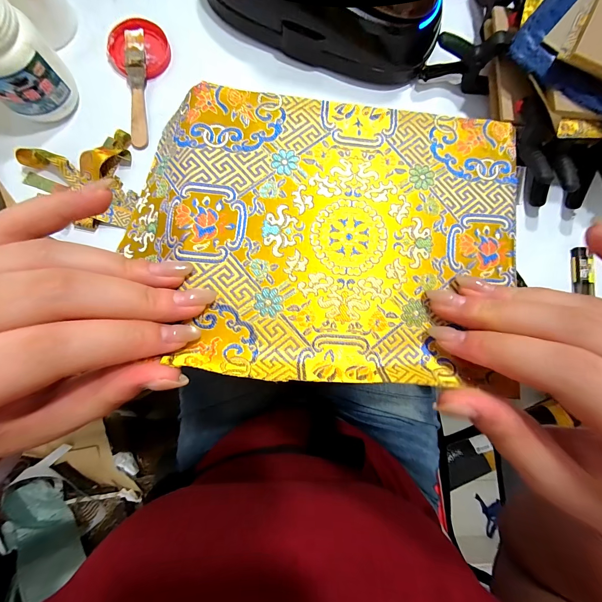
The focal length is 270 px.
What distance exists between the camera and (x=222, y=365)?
0.419 feet

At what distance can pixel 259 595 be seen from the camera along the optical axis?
159 mm

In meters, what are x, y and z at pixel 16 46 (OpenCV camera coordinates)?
(-0.264, -0.236, 0.252)

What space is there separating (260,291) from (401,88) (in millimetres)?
394

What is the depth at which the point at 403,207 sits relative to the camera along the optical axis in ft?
0.499

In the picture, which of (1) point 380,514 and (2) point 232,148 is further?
(1) point 380,514

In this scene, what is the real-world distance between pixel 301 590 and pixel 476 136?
0.948 feet

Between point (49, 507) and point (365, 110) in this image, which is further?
point (49, 507)

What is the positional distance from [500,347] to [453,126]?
130 millimetres

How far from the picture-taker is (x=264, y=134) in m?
0.150

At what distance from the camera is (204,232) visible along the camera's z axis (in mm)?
142

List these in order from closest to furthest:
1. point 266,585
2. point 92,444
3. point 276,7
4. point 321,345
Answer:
point 321,345
point 266,585
point 276,7
point 92,444

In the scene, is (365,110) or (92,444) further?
(92,444)

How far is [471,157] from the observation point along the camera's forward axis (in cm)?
15.9

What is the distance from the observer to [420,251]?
15.0 cm

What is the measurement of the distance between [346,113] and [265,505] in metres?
0.278

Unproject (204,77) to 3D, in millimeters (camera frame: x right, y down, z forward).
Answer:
(-125, -290, 353)

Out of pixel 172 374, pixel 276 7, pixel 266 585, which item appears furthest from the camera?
pixel 276 7

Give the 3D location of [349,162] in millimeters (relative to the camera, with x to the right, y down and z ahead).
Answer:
(27, -78, 153)

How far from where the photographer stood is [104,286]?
4.25 inches

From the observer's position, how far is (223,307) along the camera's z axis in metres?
0.138

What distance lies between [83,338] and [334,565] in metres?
0.201
